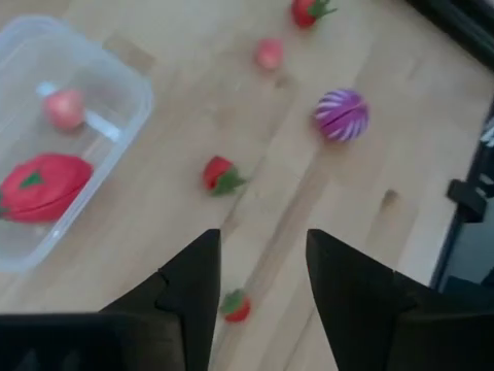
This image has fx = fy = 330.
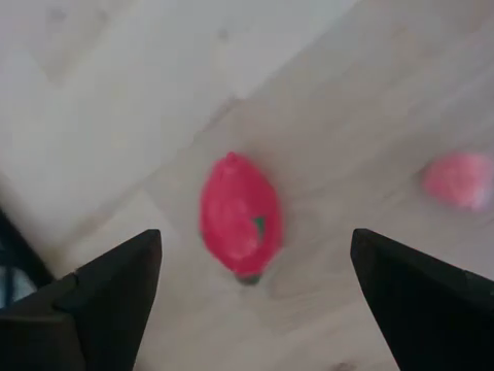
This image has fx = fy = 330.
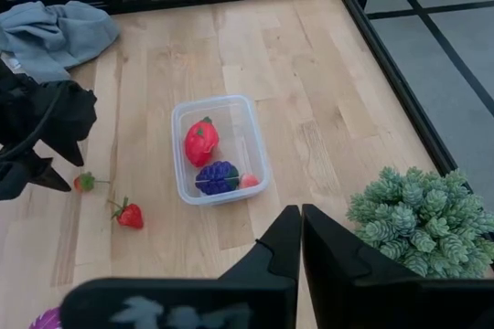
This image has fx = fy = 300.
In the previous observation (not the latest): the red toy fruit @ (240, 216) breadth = 58 millimeters
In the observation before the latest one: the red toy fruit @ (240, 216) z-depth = 182 millimeters
